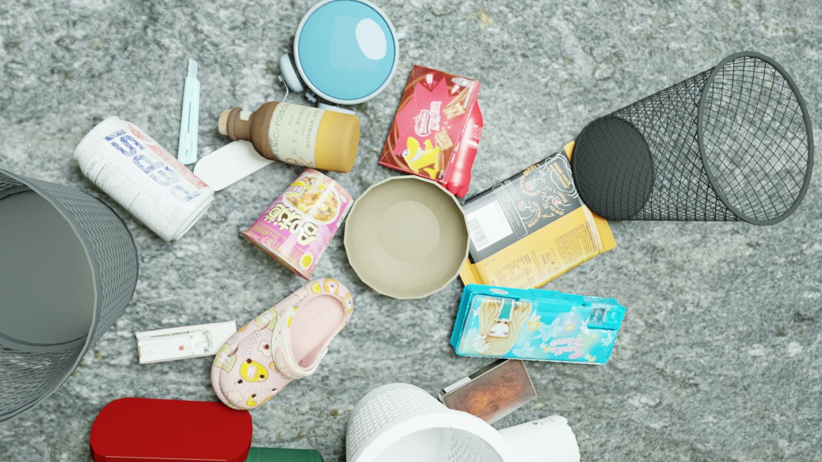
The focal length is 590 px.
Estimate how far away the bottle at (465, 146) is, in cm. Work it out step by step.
Endpoints: (476, 100), (455, 195)
True span ≈ 12.5 cm
Span in the image = √((476 - 455)² + (195 - 100)²) = 97 px
Depth = focal length × true span / span in the image = 590 × 12.5 / 97 = 76.0 cm
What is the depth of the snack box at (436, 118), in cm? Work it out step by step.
Endpoints: (450, 73), (416, 174)
True span ≈ 13.3 cm
Span in the image = √((450 - 416)² + (174 - 73)²) = 107 px
Depth = focal length × true span / span in the image = 590 × 13.3 / 107 = 73.3 cm
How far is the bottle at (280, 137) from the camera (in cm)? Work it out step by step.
Endpoints: (218, 120), (357, 146)
True span ≈ 16.2 cm
Span in the image = √((357 - 218)² + (146 - 120)²) = 141 px
Depth = focal length × true span / span in the image = 590 × 16.2 / 141 = 67.8 cm
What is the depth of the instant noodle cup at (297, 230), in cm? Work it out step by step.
Endpoints: (330, 177), (273, 258)
True span ≈ 11.7 cm
Span in the image = √((330 - 273)² + (258 - 177)²) = 99 px
Depth = focal length × true span / span in the image = 590 × 11.7 / 99 = 69.7 cm
